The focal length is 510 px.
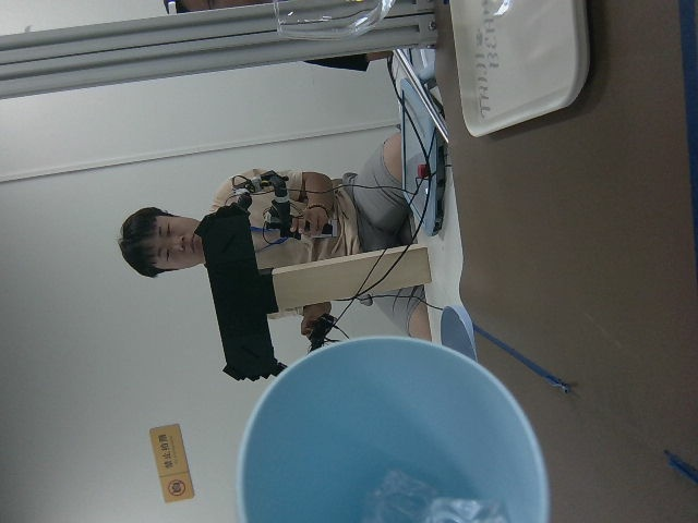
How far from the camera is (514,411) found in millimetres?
184

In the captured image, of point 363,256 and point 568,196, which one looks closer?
point 568,196

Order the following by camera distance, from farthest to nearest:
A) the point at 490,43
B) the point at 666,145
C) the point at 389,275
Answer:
the point at 389,275
the point at 490,43
the point at 666,145

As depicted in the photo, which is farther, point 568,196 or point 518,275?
point 518,275

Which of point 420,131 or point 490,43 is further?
point 420,131

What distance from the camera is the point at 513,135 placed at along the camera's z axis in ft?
1.531

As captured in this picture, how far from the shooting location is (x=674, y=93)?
270mm

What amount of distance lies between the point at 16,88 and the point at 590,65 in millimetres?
588

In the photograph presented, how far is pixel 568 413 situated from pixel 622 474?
74 millimetres

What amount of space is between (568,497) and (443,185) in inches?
26.10

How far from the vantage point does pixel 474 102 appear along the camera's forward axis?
0.527 meters

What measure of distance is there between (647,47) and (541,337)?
277 millimetres

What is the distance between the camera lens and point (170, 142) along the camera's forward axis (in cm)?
244.6

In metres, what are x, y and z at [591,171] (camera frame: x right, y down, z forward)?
(0.170, -0.065, 0.357)

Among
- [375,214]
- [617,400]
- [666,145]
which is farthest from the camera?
[375,214]

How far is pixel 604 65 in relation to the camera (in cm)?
32.3

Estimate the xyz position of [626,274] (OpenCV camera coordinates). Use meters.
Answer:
(0.185, 0.006, 0.339)

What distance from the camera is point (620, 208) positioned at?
333 millimetres

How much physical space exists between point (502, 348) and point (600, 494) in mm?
196

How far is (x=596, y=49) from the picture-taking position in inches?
12.94

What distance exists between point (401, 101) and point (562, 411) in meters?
0.825

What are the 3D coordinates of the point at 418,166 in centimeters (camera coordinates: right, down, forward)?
(14.0, -20.0, 103.0)

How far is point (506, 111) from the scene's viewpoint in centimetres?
46.5
